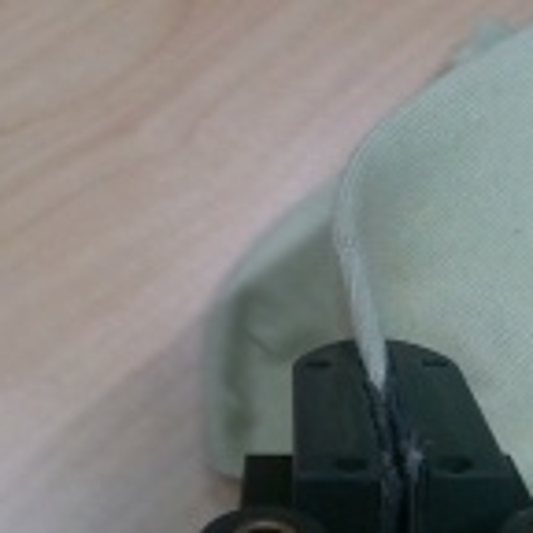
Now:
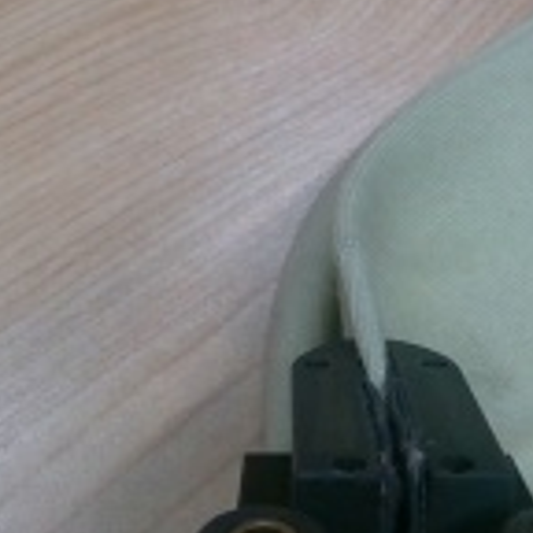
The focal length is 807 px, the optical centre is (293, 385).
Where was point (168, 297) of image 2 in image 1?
[137, 338]
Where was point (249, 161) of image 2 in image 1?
[181, 258]
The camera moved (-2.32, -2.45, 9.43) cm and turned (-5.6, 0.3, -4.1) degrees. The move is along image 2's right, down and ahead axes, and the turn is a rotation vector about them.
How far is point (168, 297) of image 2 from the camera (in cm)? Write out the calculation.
Same point in image 1: (137, 338)
Lens distortion: small
With the camera's turn undone = (137, 338) rotated by (5.6, -0.3, 4.1) degrees = (137, 247)
Parallax in y = 247 - 297 = -50 px
Pixels from centre = 247 - 385 = -138 px
Depth = (focal length * move down - pixels from centre * move ahead) / parallax = (807 * (-2.45) - (-138) * 9.43) / (-50) = (-1977.15 - (-1301.34)) / (-50) = -675.81 / (-50) = 13.5 cm
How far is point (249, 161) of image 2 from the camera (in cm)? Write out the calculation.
Same point in image 1: (181, 258)
Lens distortion: small
With the camera's turn undone = (181, 258) rotated by (5.6, -0.3, 4.1) degrees = (187, 167)
Parallax in x = 187 - 249 = -62 px
Pixels from centre = 187 - 293 = -106 px
Depth = (focal length * move right - pixels from centre * move ahead) / parallax = (807 * (-2.32) - (-106) * 9.43) / (-62) = (-1872.24 - (-999.58)) / (-62) = -872.66 / (-62) = 14.1 cm
